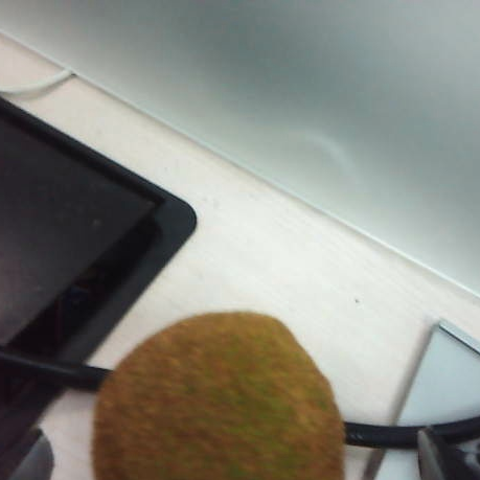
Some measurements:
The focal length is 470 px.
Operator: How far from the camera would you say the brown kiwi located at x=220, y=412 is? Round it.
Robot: I'd say 10 cm.
